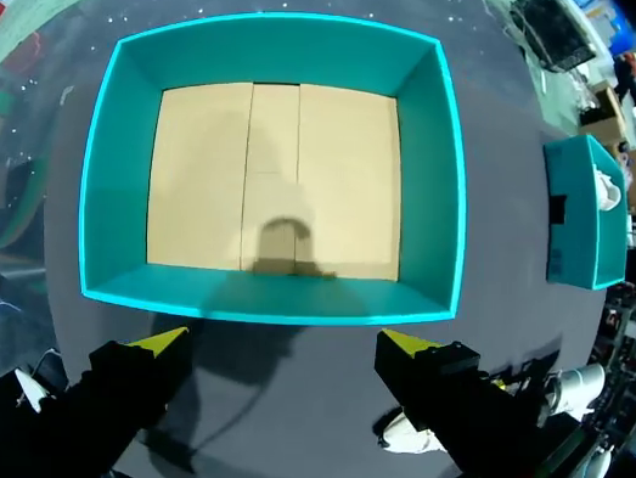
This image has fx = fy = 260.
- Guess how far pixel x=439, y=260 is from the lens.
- 243 millimetres.
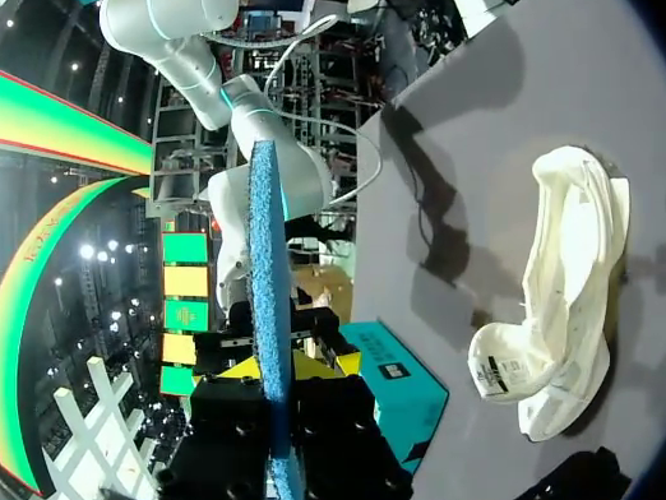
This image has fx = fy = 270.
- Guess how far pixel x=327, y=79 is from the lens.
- 2166 millimetres.
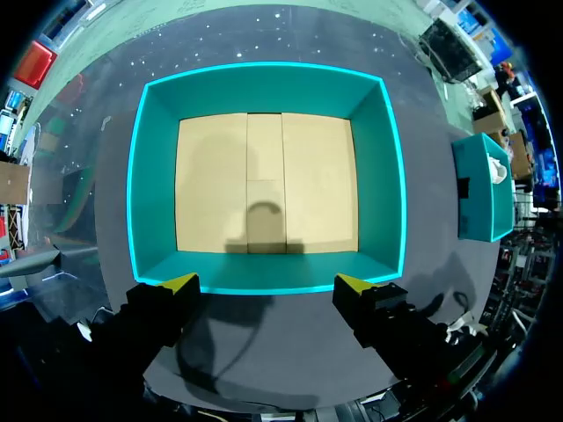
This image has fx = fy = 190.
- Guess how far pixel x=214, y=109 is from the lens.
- 302 millimetres.
